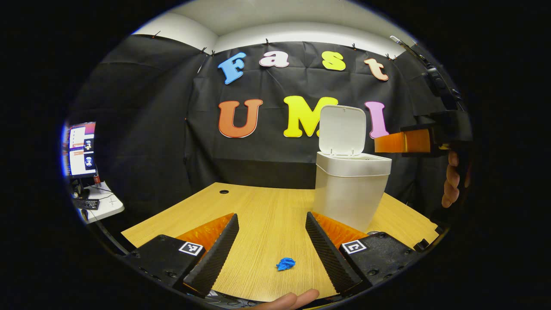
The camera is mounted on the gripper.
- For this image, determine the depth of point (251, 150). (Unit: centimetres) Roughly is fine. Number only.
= 78
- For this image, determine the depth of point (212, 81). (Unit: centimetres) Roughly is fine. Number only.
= 74
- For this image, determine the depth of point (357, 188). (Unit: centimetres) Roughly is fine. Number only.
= 26
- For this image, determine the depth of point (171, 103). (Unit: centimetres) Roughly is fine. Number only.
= 60
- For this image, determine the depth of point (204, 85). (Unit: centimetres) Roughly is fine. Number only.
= 73
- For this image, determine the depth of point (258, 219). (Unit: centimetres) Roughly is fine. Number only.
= 43
